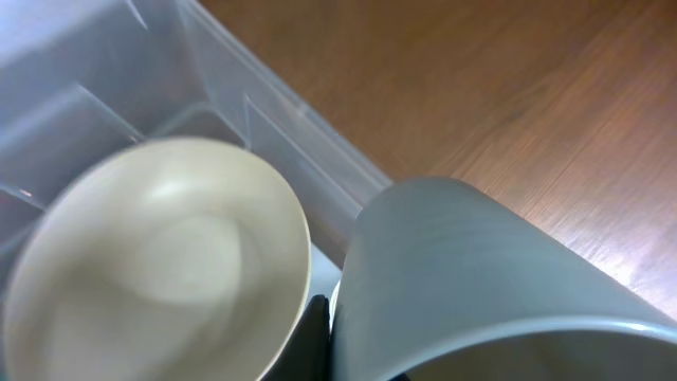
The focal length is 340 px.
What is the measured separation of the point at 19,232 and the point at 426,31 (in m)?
0.469

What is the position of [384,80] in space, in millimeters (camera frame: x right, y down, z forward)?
(50, -124, 387)

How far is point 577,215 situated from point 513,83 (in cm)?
16.4

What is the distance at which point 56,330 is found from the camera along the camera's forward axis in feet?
0.764

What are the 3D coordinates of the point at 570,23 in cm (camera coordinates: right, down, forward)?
(29.4, -21.4, 43.3)

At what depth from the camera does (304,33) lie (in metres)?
0.399

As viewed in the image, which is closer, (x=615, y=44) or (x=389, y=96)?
(x=389, y=96)

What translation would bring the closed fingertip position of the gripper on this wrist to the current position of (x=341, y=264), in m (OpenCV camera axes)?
(0.002, 0.033, 0.223)

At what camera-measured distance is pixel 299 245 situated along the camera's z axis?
9.63 inches

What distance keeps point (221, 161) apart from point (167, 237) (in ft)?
0.264

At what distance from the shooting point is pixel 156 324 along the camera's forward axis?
0.265 metres

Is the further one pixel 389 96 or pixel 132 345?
pixel 389 96

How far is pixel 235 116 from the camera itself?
323 millimetres

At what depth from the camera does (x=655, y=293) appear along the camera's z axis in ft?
1.087

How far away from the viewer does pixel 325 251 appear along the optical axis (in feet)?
1.053

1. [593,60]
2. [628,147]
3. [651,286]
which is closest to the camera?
[651,286]

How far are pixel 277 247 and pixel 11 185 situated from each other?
0.832 feet

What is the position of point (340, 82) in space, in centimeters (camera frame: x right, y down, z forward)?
(0.0, -12.2, 38.2)

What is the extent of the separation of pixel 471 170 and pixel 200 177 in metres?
0.265

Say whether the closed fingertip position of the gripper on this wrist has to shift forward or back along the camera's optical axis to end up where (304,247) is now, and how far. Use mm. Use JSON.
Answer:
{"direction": "forward", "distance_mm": 146}

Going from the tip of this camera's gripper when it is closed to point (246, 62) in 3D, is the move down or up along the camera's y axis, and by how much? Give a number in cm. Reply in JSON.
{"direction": "up", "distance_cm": 12.0}

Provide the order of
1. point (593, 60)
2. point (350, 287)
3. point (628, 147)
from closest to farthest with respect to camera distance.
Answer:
point (350, 287) < point (628, 147) < point (593, 60)

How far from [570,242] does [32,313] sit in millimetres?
452

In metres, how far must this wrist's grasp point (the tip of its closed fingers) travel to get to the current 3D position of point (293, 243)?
0.159

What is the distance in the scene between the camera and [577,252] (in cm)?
33.9

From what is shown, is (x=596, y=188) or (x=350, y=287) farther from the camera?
(x=596, y=188)

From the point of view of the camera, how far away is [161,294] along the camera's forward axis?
276 millimetres
